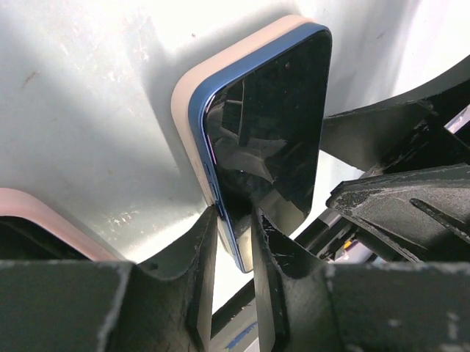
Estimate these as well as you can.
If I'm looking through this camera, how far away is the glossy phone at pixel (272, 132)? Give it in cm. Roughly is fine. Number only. 12
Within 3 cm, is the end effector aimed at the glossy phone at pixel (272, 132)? Nope.
